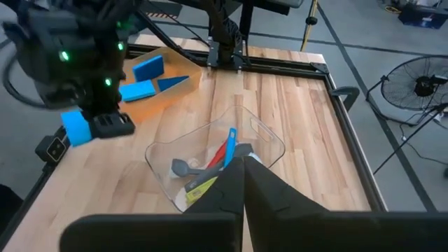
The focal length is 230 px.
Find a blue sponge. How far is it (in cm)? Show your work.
Location: (148, 69)
Edges: (134, 75), (163, 64)
Size in pixels = sqrt((163 - 134)**2 + (75 - 64)**2) = 31 px
Real size ~ 9.9 cm
Depth = focal length * real size / size in pixels = 230 * 9.9 / 31 = 73.5 cm
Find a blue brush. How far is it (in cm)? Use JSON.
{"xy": [231, 145], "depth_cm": 54.2}
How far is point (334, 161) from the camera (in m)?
0.59
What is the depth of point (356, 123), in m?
1.89
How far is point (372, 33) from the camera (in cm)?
311.0
